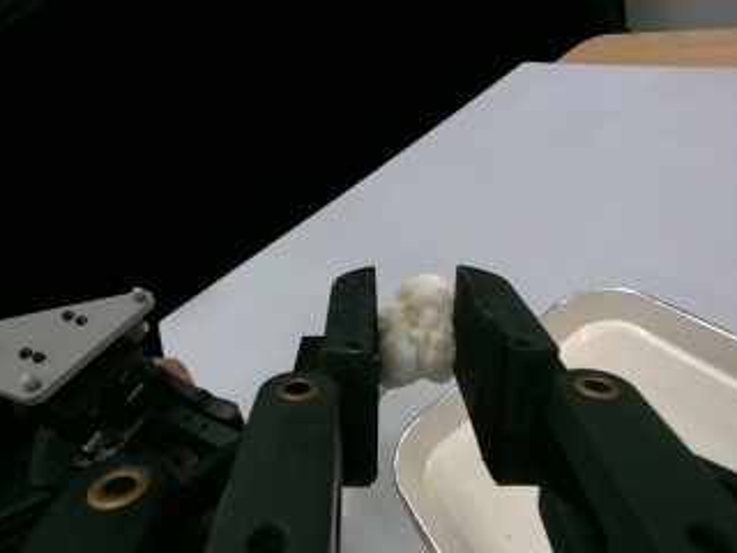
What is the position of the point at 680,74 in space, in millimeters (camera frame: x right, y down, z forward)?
(250, -162, 397)

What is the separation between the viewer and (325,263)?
44.6cm

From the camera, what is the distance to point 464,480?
9.02 inches

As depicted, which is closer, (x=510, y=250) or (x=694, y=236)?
(x=694, y=236)

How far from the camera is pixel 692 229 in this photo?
0.28 metres

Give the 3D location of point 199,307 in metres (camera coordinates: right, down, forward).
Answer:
(-0.170, 0.031, 0.504)

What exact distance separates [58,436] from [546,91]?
1.591 feet

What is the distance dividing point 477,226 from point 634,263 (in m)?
0.12

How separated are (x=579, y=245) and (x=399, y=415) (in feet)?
0.50

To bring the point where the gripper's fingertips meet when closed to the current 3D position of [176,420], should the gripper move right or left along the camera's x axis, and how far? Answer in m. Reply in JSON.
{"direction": "left", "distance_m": 0.098}

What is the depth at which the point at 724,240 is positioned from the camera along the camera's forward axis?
0.26m

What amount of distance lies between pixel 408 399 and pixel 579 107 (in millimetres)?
311

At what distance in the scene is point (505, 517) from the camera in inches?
8.17

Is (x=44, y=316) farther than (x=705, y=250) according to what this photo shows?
No

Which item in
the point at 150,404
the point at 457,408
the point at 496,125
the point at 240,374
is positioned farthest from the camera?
the point at 496,125

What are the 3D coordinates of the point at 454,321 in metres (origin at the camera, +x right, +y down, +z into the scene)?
(0.017, 0.009, 0.097)

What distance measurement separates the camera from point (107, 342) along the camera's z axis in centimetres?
19.8

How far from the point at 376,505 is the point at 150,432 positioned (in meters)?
0.11

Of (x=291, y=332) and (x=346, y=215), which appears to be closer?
(x=291, y=332)

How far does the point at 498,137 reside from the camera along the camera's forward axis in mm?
468

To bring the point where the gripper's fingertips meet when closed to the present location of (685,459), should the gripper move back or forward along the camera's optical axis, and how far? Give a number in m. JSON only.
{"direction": "back", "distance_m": 0.060}

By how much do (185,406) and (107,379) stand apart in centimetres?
4.3

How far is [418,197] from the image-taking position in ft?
1.50

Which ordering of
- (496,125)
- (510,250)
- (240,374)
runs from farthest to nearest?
(496,125) > (240,374) > (510,250)

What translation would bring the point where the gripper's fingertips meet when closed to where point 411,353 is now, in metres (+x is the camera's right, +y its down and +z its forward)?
(-0.002, 0.006, -0.019)

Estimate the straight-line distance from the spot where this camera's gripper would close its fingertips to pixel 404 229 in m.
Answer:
0.32

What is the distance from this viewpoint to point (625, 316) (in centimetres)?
24.7
